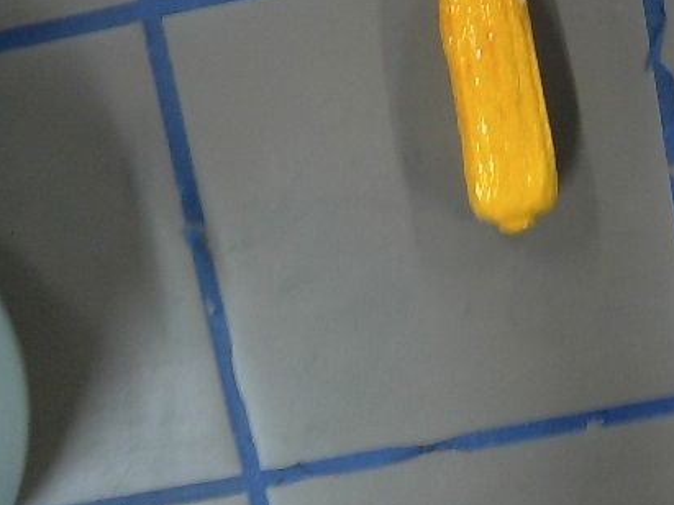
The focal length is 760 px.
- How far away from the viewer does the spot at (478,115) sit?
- The range from the camera to the spot at (478,115) is 321 mm.
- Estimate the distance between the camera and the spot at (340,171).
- The camera is separated from the spot at (340,171) by 369 mm.
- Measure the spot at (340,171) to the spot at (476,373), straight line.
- The spot at (340,171) and the spot at (476,373) are 122 mm apart.
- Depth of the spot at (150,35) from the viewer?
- Measured from the camera, the spot at (150,35) is 368 mm away.
